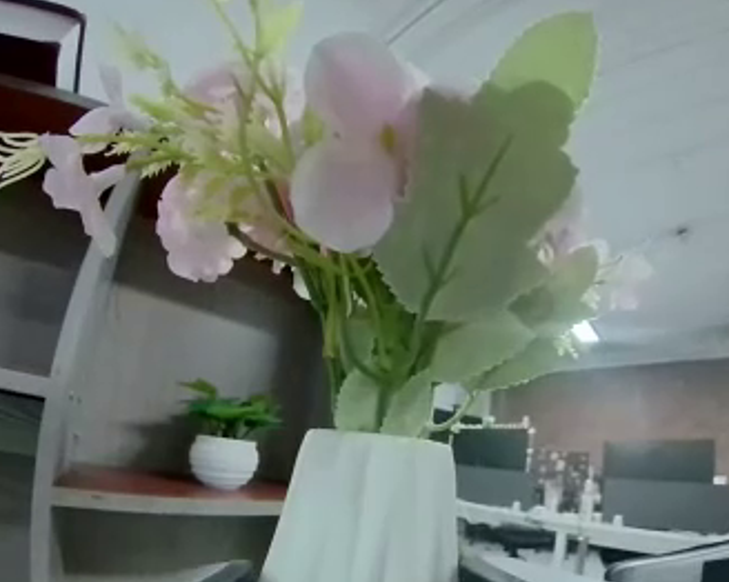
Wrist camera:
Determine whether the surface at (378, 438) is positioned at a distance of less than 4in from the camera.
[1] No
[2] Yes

2

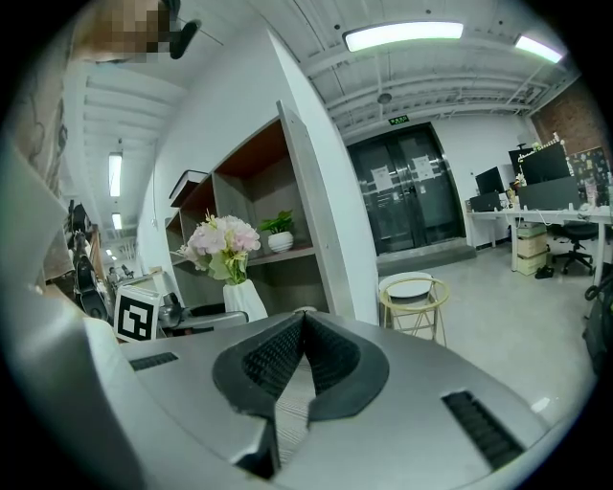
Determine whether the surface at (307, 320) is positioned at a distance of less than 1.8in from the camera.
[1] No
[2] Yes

1

